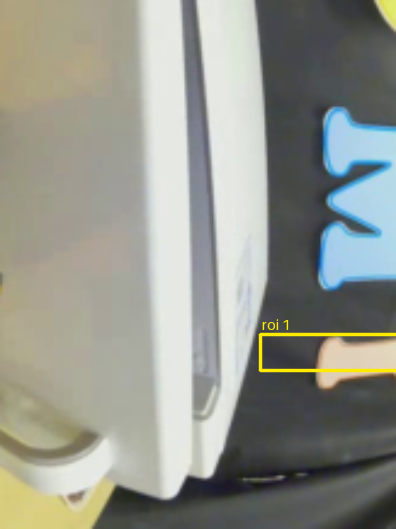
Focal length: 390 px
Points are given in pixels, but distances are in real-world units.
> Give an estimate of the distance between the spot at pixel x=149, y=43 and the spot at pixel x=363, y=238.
73.9 centimeters.
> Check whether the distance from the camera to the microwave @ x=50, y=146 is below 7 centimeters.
No.
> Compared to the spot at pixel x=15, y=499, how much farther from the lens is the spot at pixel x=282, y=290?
43.4 centimeters.
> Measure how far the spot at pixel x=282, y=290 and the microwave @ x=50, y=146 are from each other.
77.2 centimeters.
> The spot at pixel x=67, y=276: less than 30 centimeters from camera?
Yes.
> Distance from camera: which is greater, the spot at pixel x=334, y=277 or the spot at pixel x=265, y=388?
The spot at pixel x=265, y=388.
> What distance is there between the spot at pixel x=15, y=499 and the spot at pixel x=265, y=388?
76.5 centimeters.
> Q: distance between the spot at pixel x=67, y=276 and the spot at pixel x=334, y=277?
75.9 centimeters.
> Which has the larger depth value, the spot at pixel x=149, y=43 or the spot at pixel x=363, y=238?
The spot at pixel x=363, y=238.
